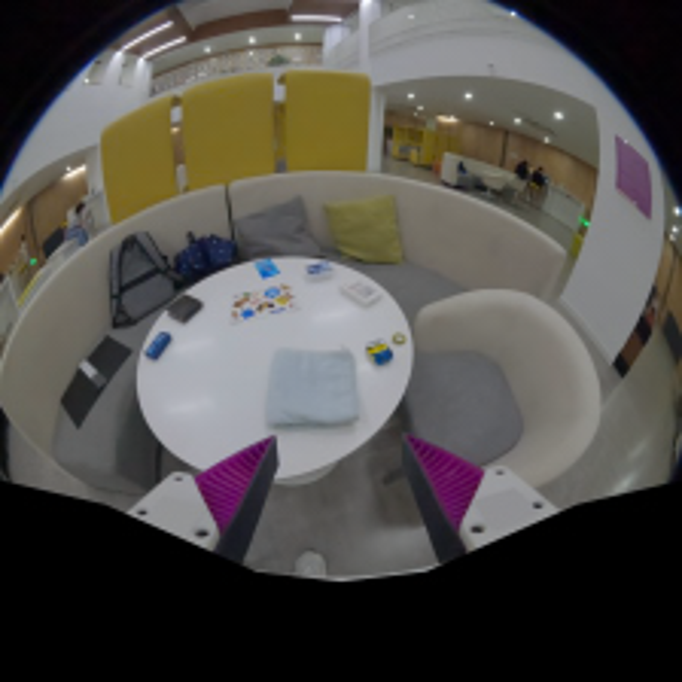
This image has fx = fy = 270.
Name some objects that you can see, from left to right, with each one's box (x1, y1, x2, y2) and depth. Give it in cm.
gray backpack: [110, 231, 183, 329]; 108.5 cm
black wallet: [167, 295, 204, 323]; 75.9 cm
colourful sticker sheet: [231, 283, 298, 323]; 82.4 cm
gray pillow: [234, 195, 323, 259]; 136.5 cm
blue packet: [256, 259, 280, 280]; 94.8 cm
light blue folded cloth: [265, 350, 359, 426]; 58.5 cm
yellow-green pillow: [323, 195, 402, 265]; 139.1 cm
white box: [341, 280, 381, 308]; 82.7 cm
blue and yellow box: [365, 341, 393, 365]; 64.7 cm
beige armchair: [414, 289, 600, 487]; 66.7 cm

